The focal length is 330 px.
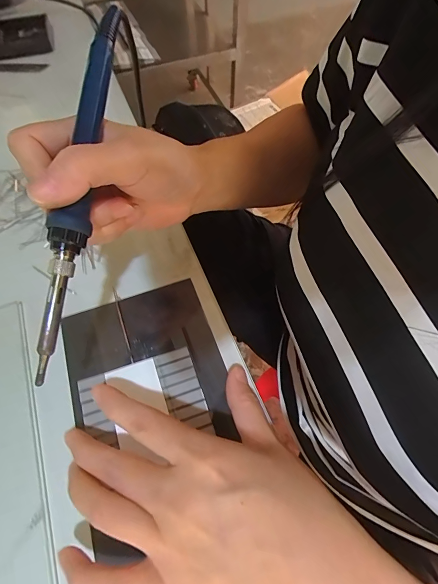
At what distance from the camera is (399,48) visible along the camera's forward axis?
185 mm

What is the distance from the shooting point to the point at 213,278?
1.253 feet

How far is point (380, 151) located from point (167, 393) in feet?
0.649

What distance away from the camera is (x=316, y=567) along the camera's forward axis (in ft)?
0.433

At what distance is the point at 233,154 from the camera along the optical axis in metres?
0.248

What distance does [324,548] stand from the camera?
13.5 centimetres

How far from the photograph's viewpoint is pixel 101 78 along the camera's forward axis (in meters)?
0.187

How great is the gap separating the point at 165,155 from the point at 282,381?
0.302m

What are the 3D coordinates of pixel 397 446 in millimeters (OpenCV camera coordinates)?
(98, 85, 184)

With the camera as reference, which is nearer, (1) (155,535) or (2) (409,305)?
(1) (155,535)

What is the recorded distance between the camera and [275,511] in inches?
5.60

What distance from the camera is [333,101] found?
282 mm

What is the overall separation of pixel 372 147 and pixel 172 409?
0.201 m

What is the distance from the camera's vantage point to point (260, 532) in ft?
0.458

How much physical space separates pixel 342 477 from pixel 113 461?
0.255m

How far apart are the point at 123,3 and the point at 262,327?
154.4cm

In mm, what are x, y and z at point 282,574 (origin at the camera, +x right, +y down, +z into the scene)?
(25, 114, 134)

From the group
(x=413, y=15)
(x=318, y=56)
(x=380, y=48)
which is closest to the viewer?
(x=413, y=15)

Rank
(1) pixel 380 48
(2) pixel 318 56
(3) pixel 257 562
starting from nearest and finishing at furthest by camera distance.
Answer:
(3) pixel 257 562 → (1) pixel 380 48 → (2) pixel 318 56

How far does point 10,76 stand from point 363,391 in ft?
1.790

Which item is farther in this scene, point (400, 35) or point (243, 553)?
point (400, 35)

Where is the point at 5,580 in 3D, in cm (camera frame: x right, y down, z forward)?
(-11.6, 15.6, 17.5)

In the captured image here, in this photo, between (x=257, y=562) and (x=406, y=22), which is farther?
(x=406, y=22)
